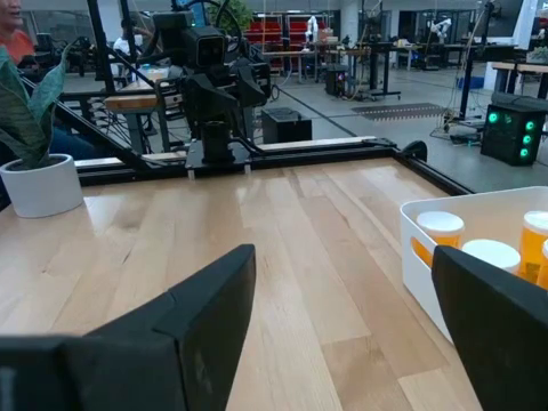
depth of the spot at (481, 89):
162.1 inches
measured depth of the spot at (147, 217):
22.7 inches
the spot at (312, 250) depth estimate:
18.0 inches
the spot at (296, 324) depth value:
13.3 inches
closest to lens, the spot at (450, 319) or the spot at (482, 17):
the spot at (450, 319)
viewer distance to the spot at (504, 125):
114.1 inches
